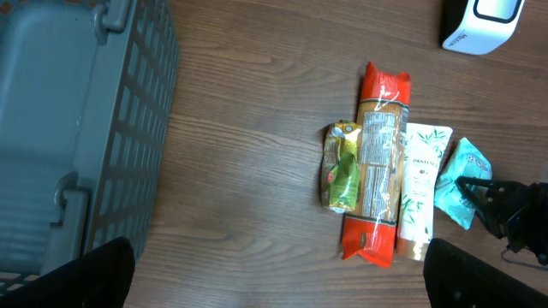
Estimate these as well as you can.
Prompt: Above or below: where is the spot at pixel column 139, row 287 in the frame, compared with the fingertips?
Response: below

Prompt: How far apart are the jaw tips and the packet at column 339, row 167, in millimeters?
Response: 315 mm

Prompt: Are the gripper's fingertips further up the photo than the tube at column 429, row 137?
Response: no

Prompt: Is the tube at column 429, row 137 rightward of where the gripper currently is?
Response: yes

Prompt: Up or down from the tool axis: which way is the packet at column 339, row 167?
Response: down

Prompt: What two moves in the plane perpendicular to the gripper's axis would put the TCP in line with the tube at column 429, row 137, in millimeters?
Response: 245 mm to the right and 97 mm down

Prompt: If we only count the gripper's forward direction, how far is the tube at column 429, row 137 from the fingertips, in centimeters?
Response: 33.8 cm

